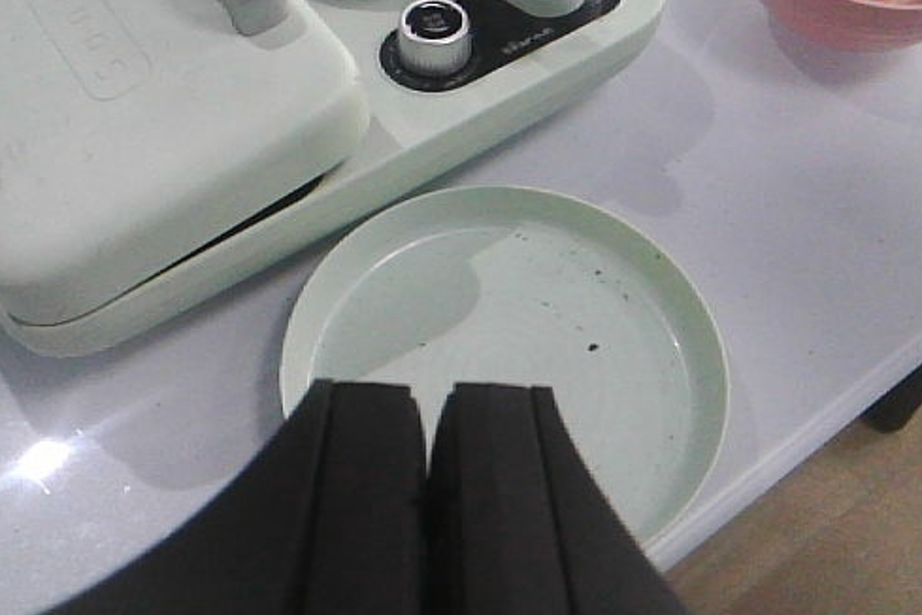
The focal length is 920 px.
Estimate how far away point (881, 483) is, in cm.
119.6
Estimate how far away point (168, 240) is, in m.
0.35
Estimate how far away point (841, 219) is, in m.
0.45
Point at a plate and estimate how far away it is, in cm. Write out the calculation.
Location: (489, 283)
Edges: (319, 264), (725, 413)
Size in pixels = √((725 - 319)² + (413 - 264)²) = 432 px
Real size ≈ 18.2 cm
Distance from the camera = focal length · real size / size in pixels = 920 · 18.2 / 432 = 38.8 cm
